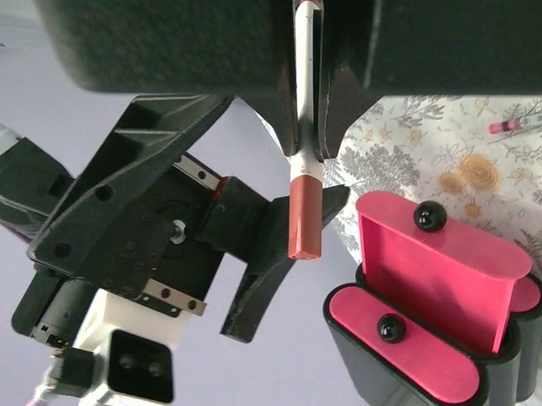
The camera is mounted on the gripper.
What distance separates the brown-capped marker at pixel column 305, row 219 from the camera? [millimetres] 133
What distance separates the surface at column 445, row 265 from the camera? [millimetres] 370
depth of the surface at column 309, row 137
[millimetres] 116
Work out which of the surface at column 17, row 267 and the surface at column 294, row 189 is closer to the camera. surface at column 294, row 189
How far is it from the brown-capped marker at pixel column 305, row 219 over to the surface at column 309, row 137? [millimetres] 32
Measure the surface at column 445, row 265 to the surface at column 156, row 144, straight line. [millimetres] 316
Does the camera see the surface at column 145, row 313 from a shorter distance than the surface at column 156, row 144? No
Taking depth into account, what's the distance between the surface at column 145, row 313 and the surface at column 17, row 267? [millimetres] 486
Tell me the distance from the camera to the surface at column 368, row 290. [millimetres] 430
